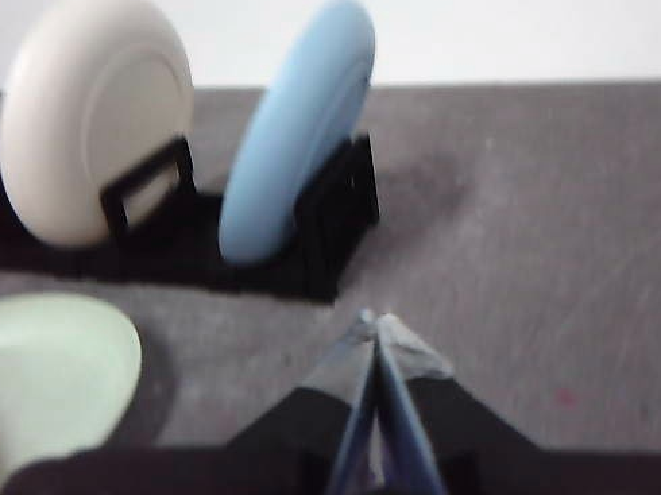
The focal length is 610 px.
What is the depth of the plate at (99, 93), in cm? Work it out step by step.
True size ≈ 16.8 cm
Edges: (13, 207), (161, 12)
Size in pixels = sqrt((161 - 13)^2 + (207 - 12)^2) = 245 px
Distance from the camera = focal length * true size / size in pixels = 610 * 16.8 / 245 = 41.8 cm
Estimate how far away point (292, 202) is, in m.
0.38
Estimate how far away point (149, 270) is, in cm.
45.7
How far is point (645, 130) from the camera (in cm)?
60.7
